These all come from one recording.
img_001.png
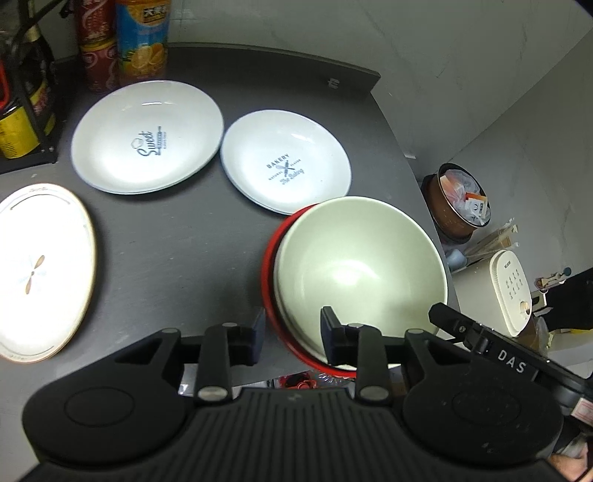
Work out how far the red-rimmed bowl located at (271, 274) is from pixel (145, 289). 0.142 m
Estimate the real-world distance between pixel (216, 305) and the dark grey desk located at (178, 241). 0.082 m
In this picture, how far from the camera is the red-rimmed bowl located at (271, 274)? 0.218 m
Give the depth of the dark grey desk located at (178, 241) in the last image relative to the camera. 0.284 m
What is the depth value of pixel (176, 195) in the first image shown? 0.302 m
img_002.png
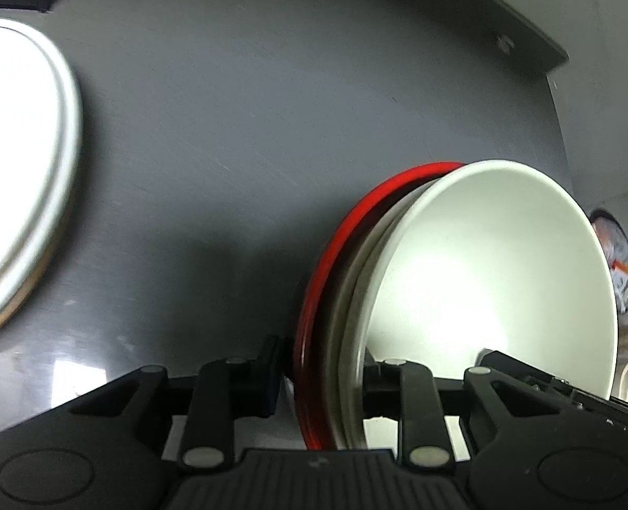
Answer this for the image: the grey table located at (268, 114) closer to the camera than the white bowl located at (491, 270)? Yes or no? no
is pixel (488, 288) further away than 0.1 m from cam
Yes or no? yes
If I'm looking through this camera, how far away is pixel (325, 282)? 0.133 m
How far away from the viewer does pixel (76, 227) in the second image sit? 0.187 m
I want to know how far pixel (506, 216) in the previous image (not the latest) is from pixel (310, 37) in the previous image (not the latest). 0.805 m
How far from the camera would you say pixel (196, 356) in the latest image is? 0.201 m
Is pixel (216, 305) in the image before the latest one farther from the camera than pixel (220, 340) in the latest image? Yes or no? yes
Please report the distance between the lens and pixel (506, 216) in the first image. 0.721 m
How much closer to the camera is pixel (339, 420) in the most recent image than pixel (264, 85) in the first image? 0.313 m
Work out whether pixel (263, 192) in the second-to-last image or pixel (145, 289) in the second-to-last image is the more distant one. pixel (263, 192) in the second-to-last image
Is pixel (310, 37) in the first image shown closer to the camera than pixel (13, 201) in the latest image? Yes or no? no
